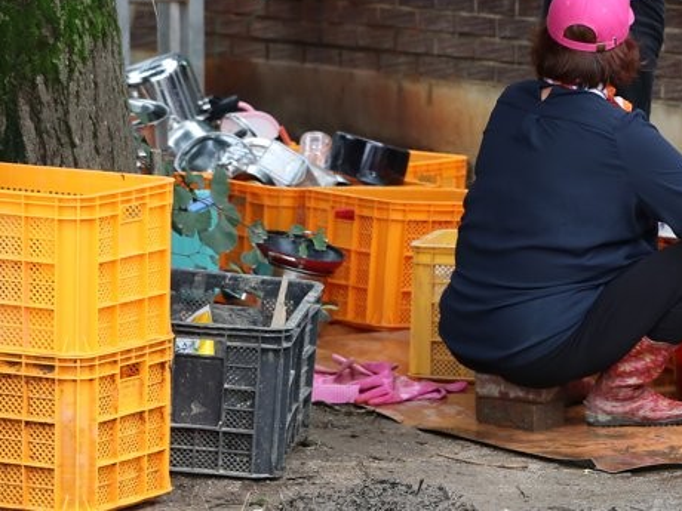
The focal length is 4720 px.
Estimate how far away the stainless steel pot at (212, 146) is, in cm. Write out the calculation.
Opposite edges: (170, 151), (252, 153)
True size ≈ 28.4 cm
Size in the image = √((252 - 170)² + (153 - 151)²) = 82 px
Distance = focal length × true size / size in the image = 4720 × 28.4 / 82 = 1634.7 cm
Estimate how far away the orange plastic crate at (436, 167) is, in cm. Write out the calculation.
Opposite edges: (407, 167), (468, 172)
True size ≈ 21.8 cm
Size in the image = √((468 - 407)² + (172 - 167)²) = 61 px
Distance = focal length × true size / size in the image = 4720 × 21.8 / 61 = 1686.8 cm
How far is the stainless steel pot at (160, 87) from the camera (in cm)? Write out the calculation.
Opposite edges: (127, 87), (201, 87)
True size ≈ 26.9 cm
Size in the image = 201 - 127 = 74 px
Distance = focal length × true size / size in the image = 4720 × 26.9 / 74 = 1715.8 cm
